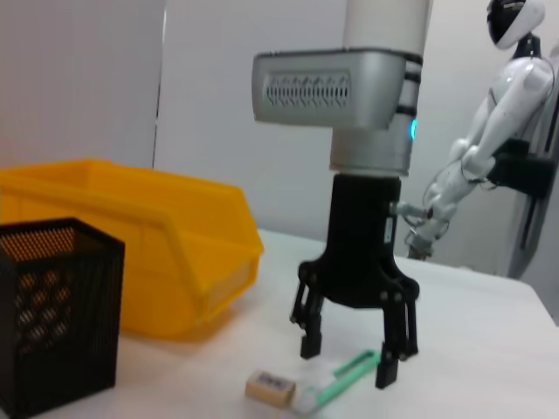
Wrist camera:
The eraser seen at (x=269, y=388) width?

approx. 0.022 m

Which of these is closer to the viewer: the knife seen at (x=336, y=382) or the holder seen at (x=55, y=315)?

the holder

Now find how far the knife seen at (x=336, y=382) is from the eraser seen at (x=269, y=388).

approx. 0.056 m

